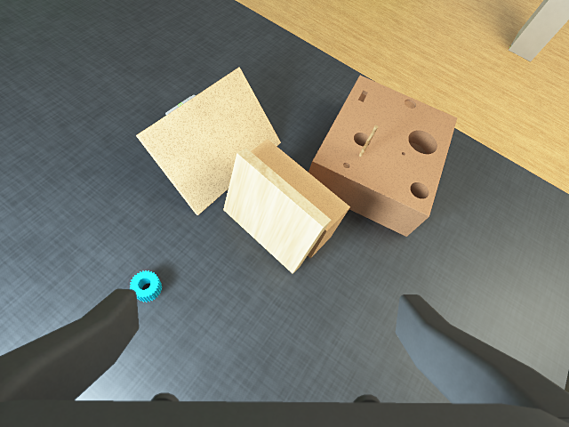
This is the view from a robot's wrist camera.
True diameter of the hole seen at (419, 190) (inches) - 1.0 inches
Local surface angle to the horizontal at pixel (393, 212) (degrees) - 90°
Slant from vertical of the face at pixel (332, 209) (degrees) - 90°
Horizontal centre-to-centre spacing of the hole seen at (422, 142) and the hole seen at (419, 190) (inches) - 3.4 inches
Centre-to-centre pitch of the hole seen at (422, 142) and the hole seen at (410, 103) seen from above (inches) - 3.0 inches
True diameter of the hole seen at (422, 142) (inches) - 1.7 inches
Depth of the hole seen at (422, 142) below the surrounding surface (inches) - 1.1 inches
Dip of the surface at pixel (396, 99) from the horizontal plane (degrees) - 0°
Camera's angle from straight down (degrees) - 29°
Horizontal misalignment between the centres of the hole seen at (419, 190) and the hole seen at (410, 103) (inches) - 6.3 inches
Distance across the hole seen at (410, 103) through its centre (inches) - 0.8 inches
